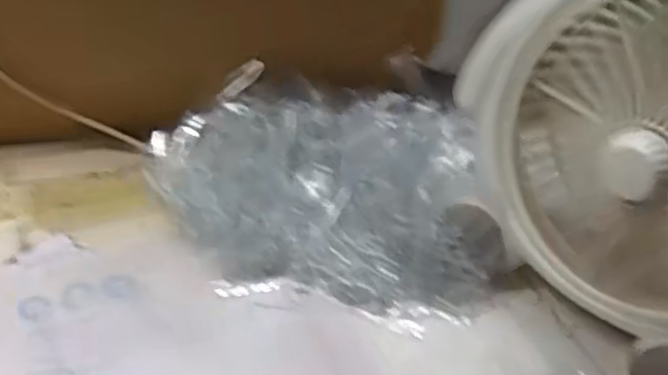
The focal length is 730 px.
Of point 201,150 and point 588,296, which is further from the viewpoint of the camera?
point 201,150

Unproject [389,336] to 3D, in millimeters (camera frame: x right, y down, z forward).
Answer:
(35, 94, 449)

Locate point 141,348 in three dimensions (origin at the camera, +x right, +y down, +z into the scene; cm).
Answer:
(-11.5, 9.7, 42.1)

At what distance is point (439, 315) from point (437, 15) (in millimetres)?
223

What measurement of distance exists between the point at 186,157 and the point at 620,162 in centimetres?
28.0

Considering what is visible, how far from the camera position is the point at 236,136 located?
0.52 metres

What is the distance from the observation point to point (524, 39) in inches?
17.28

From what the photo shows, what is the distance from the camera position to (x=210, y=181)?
0.50m

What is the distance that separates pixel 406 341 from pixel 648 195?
164 millimetres

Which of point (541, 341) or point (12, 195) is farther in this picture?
point (12, 195)

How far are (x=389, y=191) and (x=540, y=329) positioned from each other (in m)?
0.13

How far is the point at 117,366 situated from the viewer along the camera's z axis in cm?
41.1

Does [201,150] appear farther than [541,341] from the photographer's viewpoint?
Yes

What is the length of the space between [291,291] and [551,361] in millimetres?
170

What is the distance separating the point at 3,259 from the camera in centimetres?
45.9

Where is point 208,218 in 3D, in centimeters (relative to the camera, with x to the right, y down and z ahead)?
(-8.5, 2.2, 48.4)

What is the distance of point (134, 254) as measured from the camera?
47.3cm

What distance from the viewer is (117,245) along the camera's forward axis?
47.9 centimetres

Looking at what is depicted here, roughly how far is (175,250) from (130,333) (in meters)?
0.07

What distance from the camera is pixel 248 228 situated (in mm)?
484

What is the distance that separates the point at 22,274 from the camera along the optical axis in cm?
45.1
